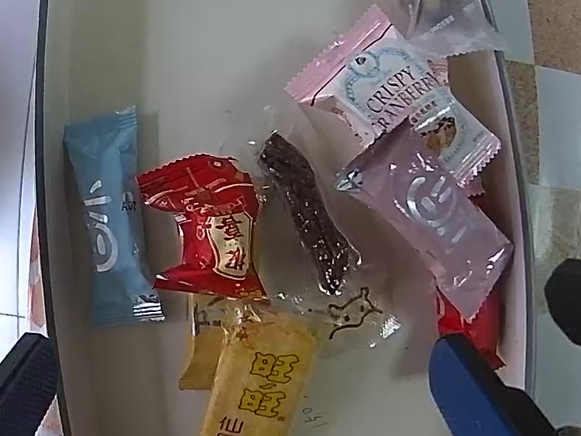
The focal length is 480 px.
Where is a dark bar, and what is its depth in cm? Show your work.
Pixel: (306, 215)
Endpoints: (271, 133), (345, 282)
Apparent size = sqrt((345 - 271)^2 + (282 - 133)^2) = 166 px
Physical size: about 7.0 cm
Distance from the camera = focal length * physical size / apparent size = 480 * 7.0 / 166 = 20.2 cm
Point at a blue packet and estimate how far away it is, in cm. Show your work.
Pixel: (108, 215)
Endpoints: (98, 115), (125, 323)
Apparent size = sqrt((125 - 98)^2 + (323 - 115)^2) = 210 px
Physical size: about 9.6 cm
Distance from the camera = focal length * physical size / apparent size = 480 * 9.6 / 210 = 21.9 cm
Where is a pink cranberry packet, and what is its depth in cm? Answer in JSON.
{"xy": [391, 95], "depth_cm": 17.5}
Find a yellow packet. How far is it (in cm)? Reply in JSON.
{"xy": [254, 395], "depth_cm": 18.5}
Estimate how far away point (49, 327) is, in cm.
18.5
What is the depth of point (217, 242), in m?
0.174
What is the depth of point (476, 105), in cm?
20.9
